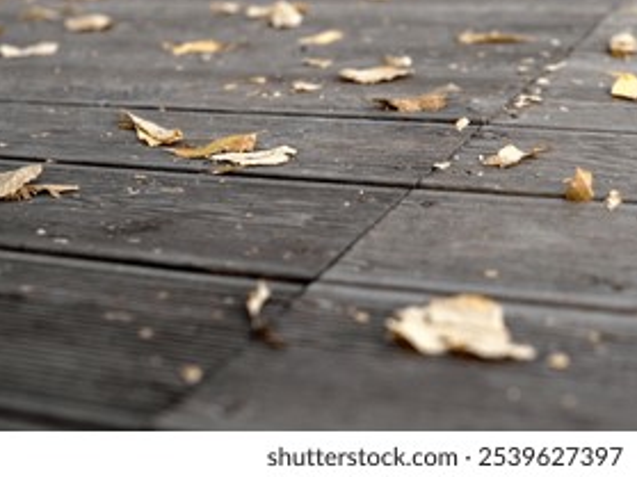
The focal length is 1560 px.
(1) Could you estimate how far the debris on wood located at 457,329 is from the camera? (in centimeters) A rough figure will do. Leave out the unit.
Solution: 62
